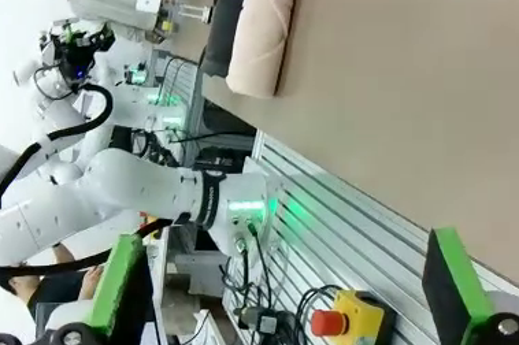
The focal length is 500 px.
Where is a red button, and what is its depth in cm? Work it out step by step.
Location: (327, 323)
Edge pixels: (311, 323), (347, 323)
Apparent size = 347 - 311 = 36 px
Real size ≈ 4.7 cm
Distance = focal length * real size / apparent size = 500 * 4.7 / 36 = 65.3 cm
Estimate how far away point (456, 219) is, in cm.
36.7
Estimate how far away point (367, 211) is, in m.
0.732
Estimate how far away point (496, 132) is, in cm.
34.2
